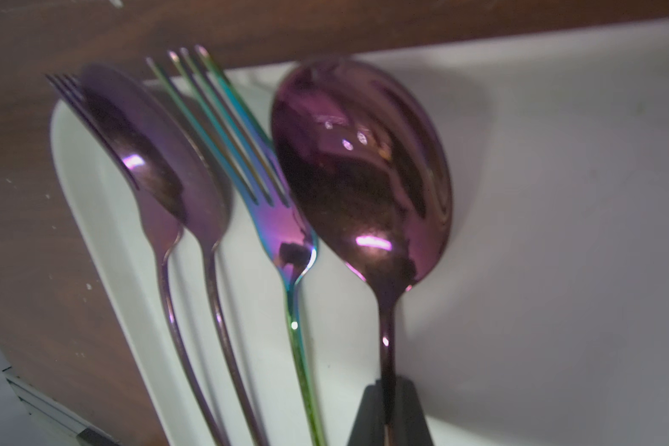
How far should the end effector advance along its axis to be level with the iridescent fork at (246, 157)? ~1.4 cm
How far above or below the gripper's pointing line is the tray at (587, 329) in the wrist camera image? 4.2 cm up
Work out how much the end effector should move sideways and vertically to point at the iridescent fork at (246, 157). 3.5 cm to the left; 7.1 cm up
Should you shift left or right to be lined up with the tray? Right
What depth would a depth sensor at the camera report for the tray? ~6.4 cm
